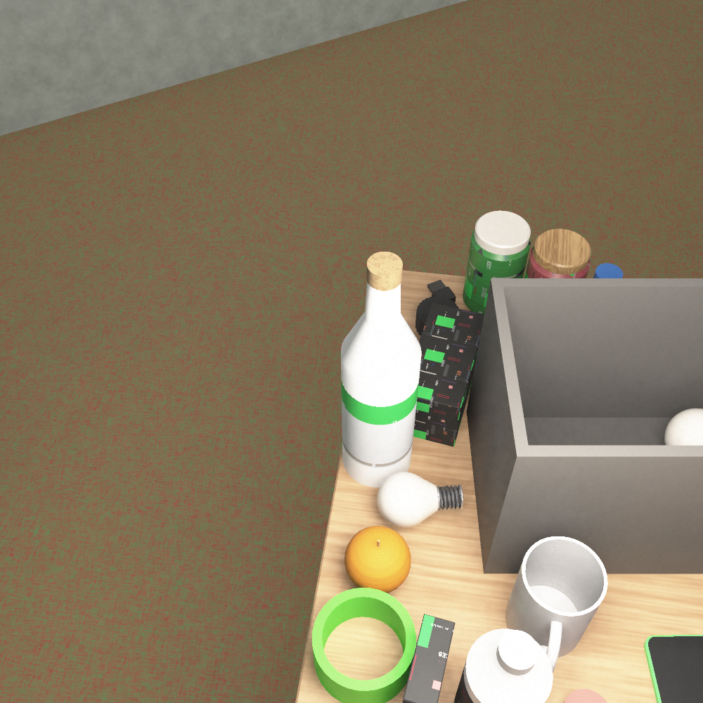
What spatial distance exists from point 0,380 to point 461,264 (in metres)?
1.311

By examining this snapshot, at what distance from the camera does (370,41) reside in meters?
3.225

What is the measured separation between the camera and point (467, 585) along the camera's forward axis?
2.731 ft

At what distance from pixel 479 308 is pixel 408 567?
1.218 feet

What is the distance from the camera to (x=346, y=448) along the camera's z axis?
0.878 metres

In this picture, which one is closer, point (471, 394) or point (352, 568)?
point (352, 568)

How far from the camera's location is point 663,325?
32.86 inches

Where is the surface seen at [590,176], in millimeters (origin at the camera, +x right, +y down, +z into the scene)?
(775, -569, 2704)

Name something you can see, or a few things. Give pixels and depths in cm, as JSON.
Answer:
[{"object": "mug", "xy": [560, 588], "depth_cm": 82.0}, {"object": "bottle", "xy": [379, 379], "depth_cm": 75.8}]

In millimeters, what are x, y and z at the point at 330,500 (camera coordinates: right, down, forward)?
(-50, 350, 1950)

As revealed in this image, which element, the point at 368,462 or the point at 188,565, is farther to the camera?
the point at 188,565

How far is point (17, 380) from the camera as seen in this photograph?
7.138ft

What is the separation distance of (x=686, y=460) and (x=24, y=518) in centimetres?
164.1

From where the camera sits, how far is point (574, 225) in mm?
2555

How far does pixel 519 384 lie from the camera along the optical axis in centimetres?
91.0

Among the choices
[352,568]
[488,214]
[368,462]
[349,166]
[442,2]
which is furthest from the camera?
[442,2]

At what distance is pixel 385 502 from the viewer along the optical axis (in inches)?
33.17

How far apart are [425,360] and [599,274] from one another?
0.216 metres
